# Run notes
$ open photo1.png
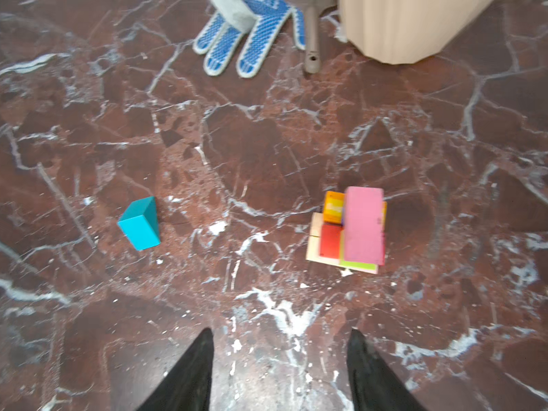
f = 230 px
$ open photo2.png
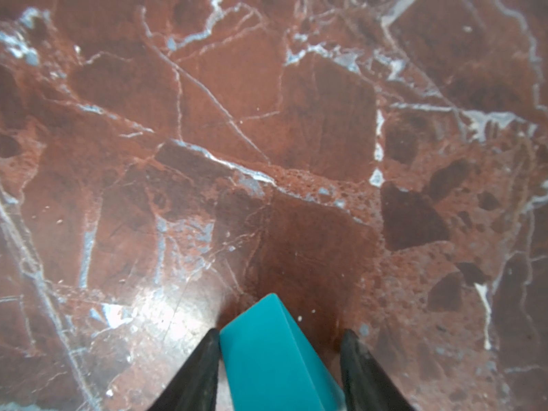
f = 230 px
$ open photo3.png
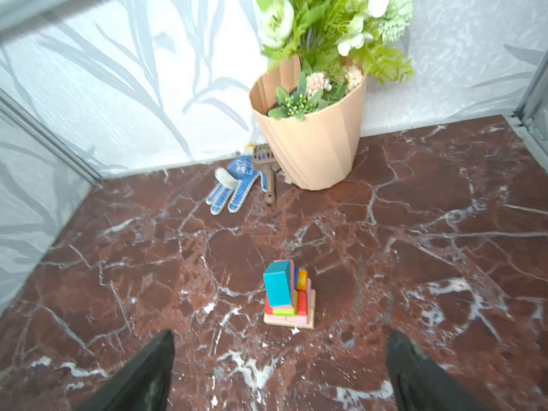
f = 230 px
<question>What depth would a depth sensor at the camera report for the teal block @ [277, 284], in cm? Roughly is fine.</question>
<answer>29cm.</answer>
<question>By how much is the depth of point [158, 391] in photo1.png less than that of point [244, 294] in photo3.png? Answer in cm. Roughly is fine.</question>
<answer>34cm.</answer>
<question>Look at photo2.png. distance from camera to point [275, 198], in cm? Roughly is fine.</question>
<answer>9cm.</answer>
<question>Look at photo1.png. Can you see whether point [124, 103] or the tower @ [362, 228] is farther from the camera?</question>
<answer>Point [124, 103].</answer>
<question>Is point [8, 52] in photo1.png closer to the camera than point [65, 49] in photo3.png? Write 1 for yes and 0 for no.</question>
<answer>1</answer>
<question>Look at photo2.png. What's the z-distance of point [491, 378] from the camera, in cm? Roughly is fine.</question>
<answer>10cm.</answer>
